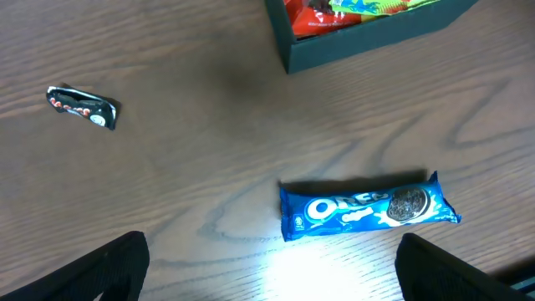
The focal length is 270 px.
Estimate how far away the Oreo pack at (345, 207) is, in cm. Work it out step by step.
Physical size ≈ 16.6 cm
Opposite edges: (282, 214), (444, 197)
Size in pixels = √((444 - 282)² + (214 - 197)²) = 163 px
Distance = focal length × physical size / size in pixels = 270 × 16.6 / 163 = 27.5 cm
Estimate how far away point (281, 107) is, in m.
0.327
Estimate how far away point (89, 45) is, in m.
0.338
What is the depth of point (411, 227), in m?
0.313
